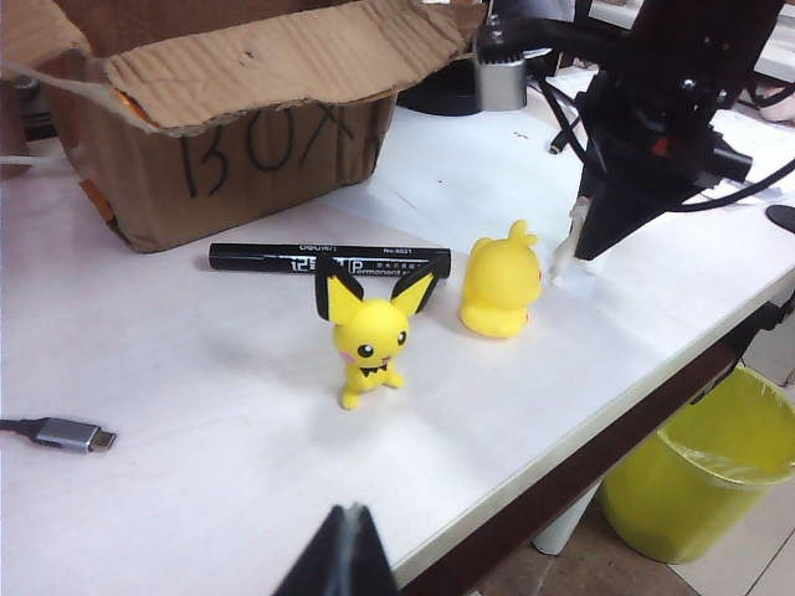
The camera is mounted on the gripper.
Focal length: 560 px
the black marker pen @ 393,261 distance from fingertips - 9.4 inches
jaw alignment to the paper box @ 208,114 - left: 2.8 inches, up: 1.4 inches
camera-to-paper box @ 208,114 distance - 8.7 inches
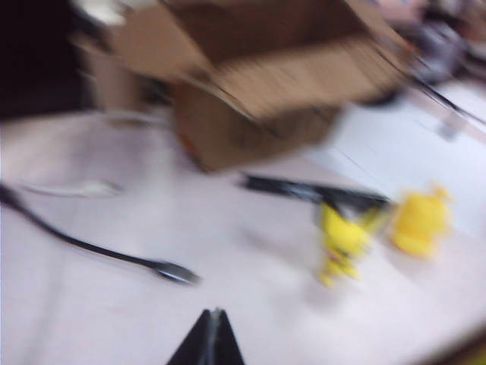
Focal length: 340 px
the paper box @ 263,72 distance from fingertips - 8.5 inches
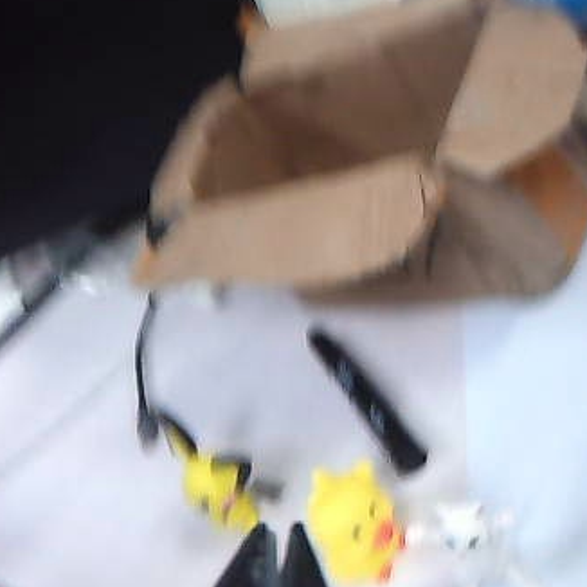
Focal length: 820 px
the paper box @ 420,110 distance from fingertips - 16.6 inches
